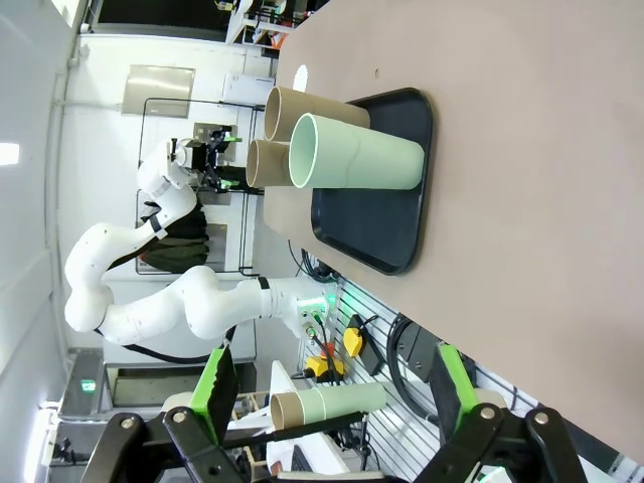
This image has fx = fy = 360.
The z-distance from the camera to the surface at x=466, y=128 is 38.5 centimeters.
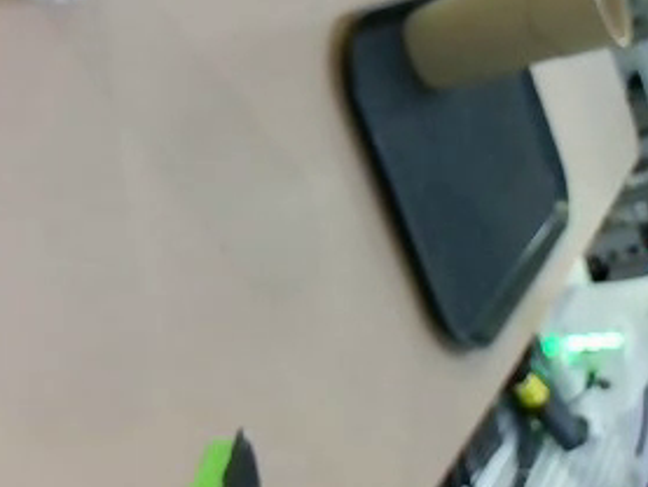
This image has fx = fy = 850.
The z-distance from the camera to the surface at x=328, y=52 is 55.7 centimeters.
